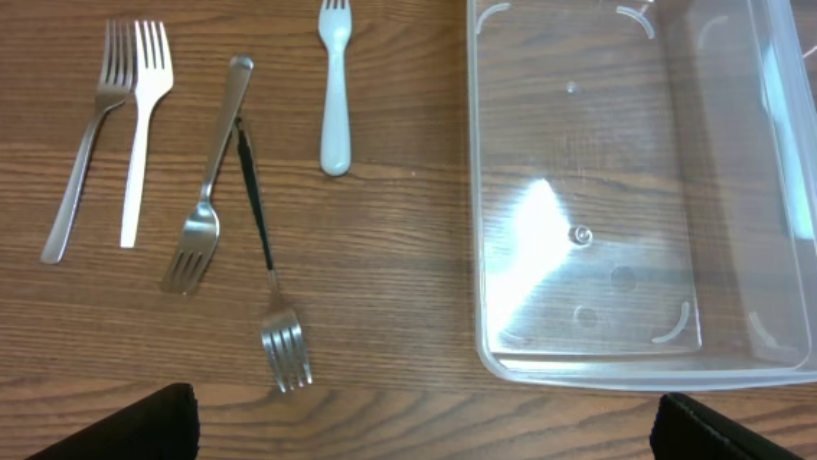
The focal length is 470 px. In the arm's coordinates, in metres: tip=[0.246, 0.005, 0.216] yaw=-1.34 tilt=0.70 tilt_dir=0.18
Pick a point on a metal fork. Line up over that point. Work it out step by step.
Metal fork: at (117, 72)
Where the gripper would land: (410, 375)
Offset right in the picture ≈ -0.228 m
Offset up in the picture ≈ 0.218 m
Picture right, in the arm's axes = (cos(yaw), sin(yaw)) = (cos(-1.34), sin(-1.34)) = (0.229, -0.973)
Picture up, in the arm's axes = (-sin(yaw), cos(yaw)) = (0.973, 0.229)
Move = offset right * picture right + offset up * picture up = -0.228 * (0.229, -0.973) + 0.218 * (0.973, 0.229) = (0.160, 0.272) m
New position = tip + move = (0.246, 0.005) + (0.160, 0.272) = (0.406, 0.277) m
Distance to move = sqrt(0.160^2 + 0.272^2) = 0.316 m
Lined up to begin with (within 0.02 m)? 0.316 >= 0.02, so no
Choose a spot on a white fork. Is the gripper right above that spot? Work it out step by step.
White fork: at (156, 68)
Where the gripper would land: (410, 375)
Offset right in the picture ≈ -0.199 m
Offset up in the picture ≈ 0.223 m
Picture right, in the arm's axes = (cos(yaw), sin(yaw)) = (cos(-1.34), sin(-1.34)) = (0.229, -0.973)
Picture up, in the arm's axes = (-sin(yaw), cos(yaw)) = (0.973, 0.229)
Move = offset right * picture right + offset up * picture up = -0.199 * (0.229, -0.973) + 0.223 * (0.973, 0.229) = (0.171, 0.245) m
New position = tip + move = (0.246, 0.005) + (0.171, 0.245) = (0.417, 0.250) m
Distance to move = sqrt(0.171^2 + 0.245^2) = 0.299 m
Lined up (within 0.02 m)? 0.299 >= 0.02, so no
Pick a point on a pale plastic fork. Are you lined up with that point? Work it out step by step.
Pale plastic fork: at (335, 22)
Where the gripper would land: (410, 375)
Offset right in the picture ≈ -0.067 m
Offset up in the picture ≈ 0.267 m
Picture right, in the arm's axes = (cos(yaw), sin(yaw)) = (cos(-1.34), sin(-1.34)) = (0.229, -0.973)
Picture up, in the arm's axes = (-sin(yaw), cos(yaw)) = (0.973, 0.229)
Move = offset right * picture right + offset up * picture up = -0.067 * (0.229, -0.973) + 0.267 * (0.973, 0.229) = (0.244, 0.126) m
New position = tip + move = (0.246, 0.005) + (0.244, 0.126) = (0.490, 0.131) m
Distance to move = sqrt(0.244^2 + 0.126^2) = 0.275 m
Lined up (within 0.02 m)? 0.275 >= 0.02, so no
